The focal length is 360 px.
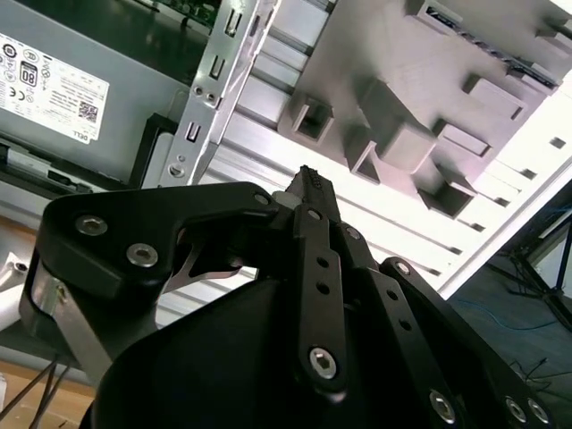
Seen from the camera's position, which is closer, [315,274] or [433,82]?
[315,274]

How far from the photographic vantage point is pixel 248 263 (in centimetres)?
11.5

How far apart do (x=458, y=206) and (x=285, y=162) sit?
18.5cm

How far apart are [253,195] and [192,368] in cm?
6.6

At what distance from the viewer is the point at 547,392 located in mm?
2005

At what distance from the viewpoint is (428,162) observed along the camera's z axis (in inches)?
14.65

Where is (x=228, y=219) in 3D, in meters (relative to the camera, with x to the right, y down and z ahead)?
(-0.017, 0.002, 0.105)

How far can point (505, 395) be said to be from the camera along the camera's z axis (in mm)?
81

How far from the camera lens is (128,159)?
0.717 feet

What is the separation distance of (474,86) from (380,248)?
8.18 inches

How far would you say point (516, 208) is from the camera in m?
0.404

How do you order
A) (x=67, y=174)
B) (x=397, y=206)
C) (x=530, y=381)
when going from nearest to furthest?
(x=67, y=174) → (x=397, y=206) → (x=530, y=381)

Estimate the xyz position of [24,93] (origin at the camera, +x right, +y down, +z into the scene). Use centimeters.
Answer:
(-14.9, -6.8, 20.0)

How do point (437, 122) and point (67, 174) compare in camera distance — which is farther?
point (437, 122)

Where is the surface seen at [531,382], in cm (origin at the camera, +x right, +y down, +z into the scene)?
(137.0, 94.8, 194.5)

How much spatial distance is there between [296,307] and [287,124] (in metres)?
0.303

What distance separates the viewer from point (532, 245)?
1.280 meters

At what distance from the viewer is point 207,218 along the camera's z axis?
98mm

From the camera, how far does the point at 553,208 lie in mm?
1212

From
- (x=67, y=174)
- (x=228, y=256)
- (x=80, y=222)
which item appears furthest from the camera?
(x=67, y=174)

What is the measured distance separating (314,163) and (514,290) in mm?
1613

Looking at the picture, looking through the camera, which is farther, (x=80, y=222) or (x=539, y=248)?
(x=539, y=248)

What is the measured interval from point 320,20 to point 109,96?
20.3 centimetres
